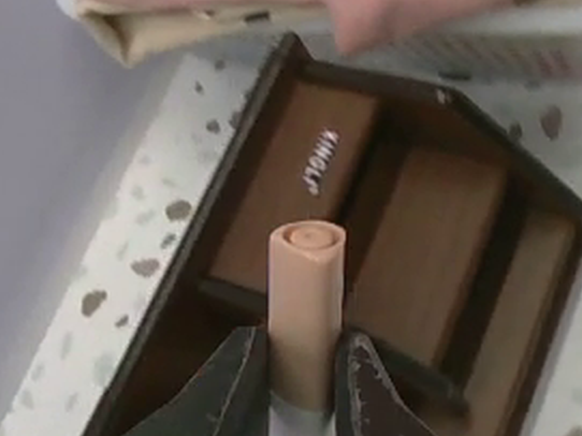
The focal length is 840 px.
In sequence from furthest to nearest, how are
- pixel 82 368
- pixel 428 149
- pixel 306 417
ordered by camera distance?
pixel 82 368 → pixel 428 149 → pixel 306 417

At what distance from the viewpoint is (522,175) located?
1.162ft

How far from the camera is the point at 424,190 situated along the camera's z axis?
362 mm

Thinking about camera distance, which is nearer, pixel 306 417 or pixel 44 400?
pixel 306 417

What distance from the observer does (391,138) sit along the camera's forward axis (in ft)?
1.201

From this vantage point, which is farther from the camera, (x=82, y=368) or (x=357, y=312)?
(x=82, y=368)

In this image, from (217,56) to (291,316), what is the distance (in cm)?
43.9

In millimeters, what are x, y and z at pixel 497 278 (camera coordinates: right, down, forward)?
(94, 27, 375)

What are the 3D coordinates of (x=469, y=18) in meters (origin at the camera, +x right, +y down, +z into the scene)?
(0.079, -0.088, 0.366)

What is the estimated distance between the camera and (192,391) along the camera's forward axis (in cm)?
11.2

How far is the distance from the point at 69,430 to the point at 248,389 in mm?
414

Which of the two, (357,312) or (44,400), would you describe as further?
(44,400)

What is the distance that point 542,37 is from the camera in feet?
1.267

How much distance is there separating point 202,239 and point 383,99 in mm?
92

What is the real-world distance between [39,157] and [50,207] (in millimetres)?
34

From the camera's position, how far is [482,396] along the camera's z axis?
35.7 centimetres

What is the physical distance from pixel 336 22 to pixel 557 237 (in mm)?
138

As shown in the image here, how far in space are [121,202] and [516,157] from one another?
29.4 centimetres

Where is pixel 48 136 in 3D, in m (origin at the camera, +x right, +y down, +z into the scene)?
(-0.156, -0.053, 0.552)

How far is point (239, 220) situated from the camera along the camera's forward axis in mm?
342

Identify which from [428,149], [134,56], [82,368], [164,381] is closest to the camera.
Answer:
[164,381]

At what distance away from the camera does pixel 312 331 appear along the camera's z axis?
0.452 ft

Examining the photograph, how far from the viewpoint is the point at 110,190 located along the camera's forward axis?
569 mm
